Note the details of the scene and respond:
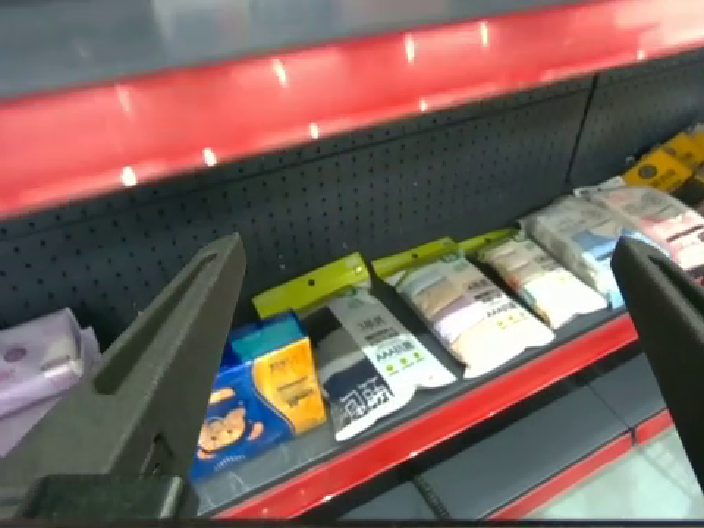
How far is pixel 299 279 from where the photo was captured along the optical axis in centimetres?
68.9

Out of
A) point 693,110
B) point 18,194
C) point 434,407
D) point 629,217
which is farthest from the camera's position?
point 693,110

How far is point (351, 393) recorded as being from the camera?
532 millimetres

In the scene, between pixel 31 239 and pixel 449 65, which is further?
pixel 31 239

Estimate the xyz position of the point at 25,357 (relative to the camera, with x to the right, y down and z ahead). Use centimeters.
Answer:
(-34.1, 9.8, 53.1)

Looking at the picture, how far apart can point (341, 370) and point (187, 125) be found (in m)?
0.387

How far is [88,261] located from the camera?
582mm

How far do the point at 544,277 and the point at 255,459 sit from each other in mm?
445

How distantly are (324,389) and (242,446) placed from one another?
105mm

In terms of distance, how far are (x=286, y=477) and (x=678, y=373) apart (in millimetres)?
477

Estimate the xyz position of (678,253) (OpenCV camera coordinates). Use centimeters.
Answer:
(47.9, -1.6, 65.5)

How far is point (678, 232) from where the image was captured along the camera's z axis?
689mm

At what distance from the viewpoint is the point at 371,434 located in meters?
0.532

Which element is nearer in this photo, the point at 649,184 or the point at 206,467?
the point at 206,467

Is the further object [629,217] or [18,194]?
[629,217]

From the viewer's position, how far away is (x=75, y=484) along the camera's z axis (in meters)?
0.068

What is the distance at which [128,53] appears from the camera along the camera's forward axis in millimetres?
219

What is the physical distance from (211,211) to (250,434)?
0.269 metres

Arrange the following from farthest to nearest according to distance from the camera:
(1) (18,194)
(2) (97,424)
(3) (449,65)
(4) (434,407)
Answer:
(4) (434,407) → (3) (449,65) → (1) (18,194) → (2) (97,424)

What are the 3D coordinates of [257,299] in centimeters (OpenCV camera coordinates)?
(-12.7, 5.1, 67.0)

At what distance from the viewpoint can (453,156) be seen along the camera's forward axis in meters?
0.698

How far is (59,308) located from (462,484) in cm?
72.8

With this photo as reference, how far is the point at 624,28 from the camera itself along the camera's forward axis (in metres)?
0.293
